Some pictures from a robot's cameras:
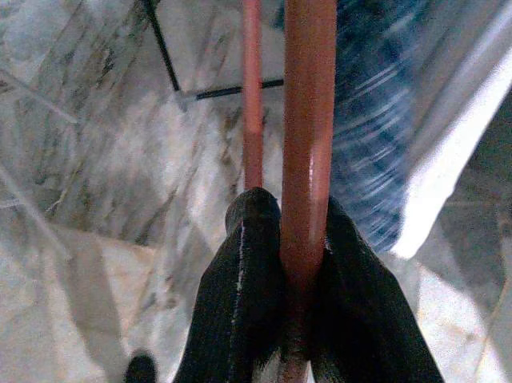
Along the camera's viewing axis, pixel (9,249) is 0.803 metres out.
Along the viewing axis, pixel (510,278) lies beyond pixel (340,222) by 0.636 metres.
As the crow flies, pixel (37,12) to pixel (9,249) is 0.818 metres.
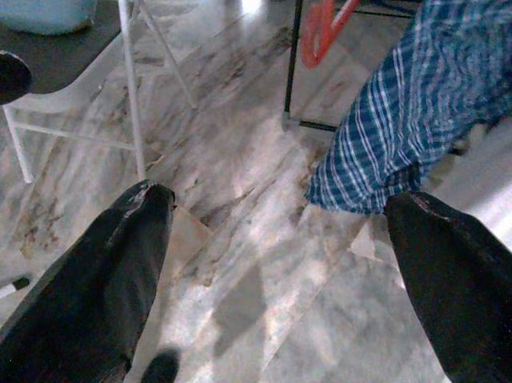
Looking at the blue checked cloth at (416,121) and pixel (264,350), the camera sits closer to the blue checked cloth at (416,121).
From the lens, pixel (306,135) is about 0.989 metres away.
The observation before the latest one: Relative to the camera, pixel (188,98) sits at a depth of 0.899 metres.
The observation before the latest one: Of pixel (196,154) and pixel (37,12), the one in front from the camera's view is pixel (196,154).
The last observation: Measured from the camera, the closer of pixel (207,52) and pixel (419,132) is pixel (419,132).
